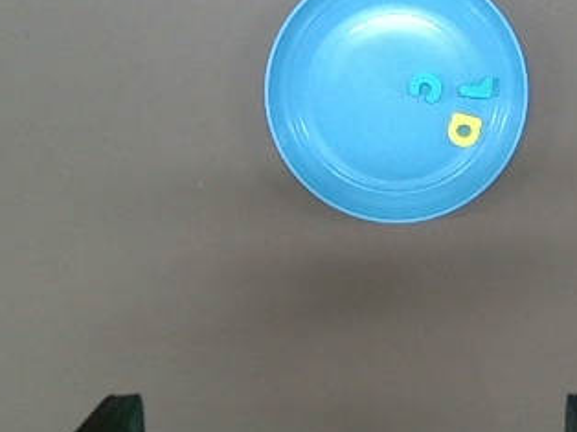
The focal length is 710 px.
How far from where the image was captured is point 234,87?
0.564 metres

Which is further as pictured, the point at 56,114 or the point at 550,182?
the point at 56,114

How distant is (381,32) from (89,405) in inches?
15.76

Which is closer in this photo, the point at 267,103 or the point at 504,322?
the point at 267,103

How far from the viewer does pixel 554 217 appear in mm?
555

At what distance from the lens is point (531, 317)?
1.901ft

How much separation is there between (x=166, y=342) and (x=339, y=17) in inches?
12.03

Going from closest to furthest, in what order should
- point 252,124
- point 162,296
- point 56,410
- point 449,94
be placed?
point 449,94
point 252,124
point 162,296
point 56,410

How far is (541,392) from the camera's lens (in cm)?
59.6

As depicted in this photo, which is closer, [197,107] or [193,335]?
[197,107]

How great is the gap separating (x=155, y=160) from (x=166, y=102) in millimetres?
48

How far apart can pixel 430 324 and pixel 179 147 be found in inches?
9.86

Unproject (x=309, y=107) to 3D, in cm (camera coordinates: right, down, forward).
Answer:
(1.7, -8.4, 55.2)

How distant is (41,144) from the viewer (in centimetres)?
59.9

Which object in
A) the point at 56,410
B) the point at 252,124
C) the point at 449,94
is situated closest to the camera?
the point at 449,94

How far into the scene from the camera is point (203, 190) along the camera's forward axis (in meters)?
0.590

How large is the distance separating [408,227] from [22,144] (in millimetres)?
315

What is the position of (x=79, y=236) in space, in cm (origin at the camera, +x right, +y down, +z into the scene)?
(-16.6, 1.4, 61.6)

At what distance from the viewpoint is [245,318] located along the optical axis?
2.018 feet

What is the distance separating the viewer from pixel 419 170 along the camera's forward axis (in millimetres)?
553

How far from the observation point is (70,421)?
663 millimetres

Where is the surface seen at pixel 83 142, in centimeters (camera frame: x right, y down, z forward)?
(-16.0, -6.0, 59.4)

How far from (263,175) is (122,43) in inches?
5.90
